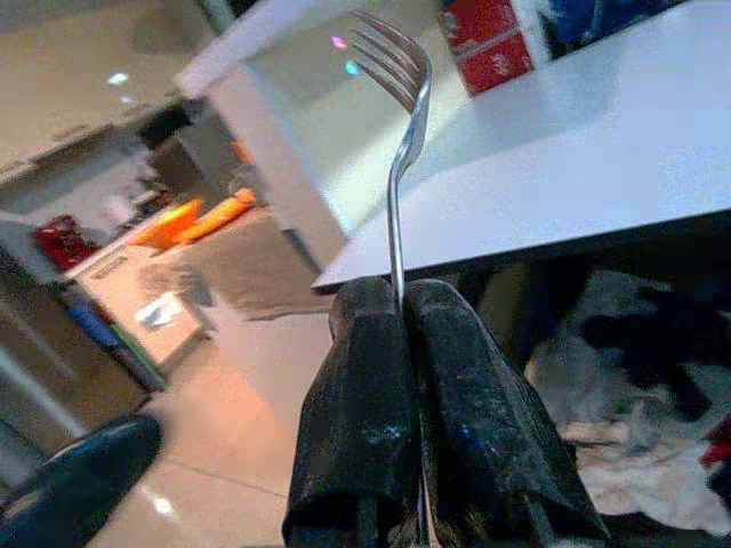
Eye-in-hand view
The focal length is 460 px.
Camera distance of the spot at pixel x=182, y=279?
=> 101.2 centimetres
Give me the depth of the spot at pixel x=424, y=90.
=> 11.8 centimetres
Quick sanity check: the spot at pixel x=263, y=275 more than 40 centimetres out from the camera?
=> yes
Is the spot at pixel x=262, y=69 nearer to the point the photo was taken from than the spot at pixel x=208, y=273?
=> yes
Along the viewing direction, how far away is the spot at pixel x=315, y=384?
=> 6.9 centimetres
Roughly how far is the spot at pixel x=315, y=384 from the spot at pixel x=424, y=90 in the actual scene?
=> 8.2 centimetres
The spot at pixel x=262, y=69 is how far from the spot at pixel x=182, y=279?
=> 56.7 centimetres
